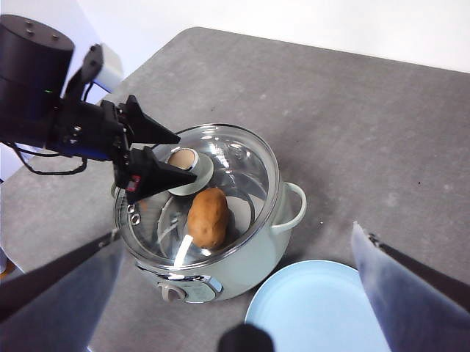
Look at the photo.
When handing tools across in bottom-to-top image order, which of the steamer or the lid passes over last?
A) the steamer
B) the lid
B
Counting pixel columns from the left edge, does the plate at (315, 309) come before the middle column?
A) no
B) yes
A
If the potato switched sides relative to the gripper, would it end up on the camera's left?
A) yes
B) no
B
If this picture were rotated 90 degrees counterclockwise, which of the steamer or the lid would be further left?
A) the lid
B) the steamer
A
